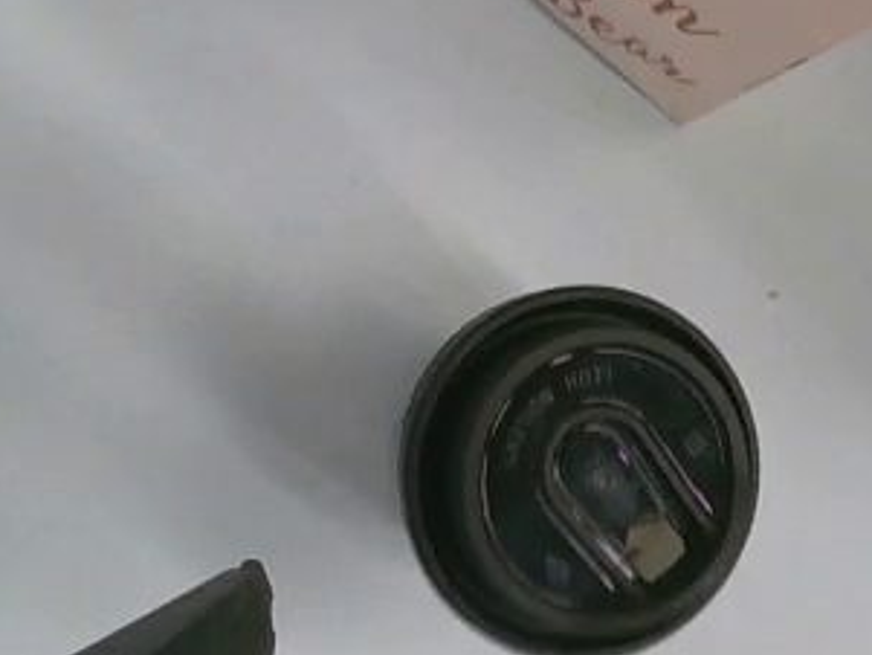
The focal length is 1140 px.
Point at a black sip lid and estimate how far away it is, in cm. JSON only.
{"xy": [577, 444], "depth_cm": 25.5}
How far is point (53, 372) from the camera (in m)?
0.31
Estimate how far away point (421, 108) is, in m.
0.34
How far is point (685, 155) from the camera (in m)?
0.38
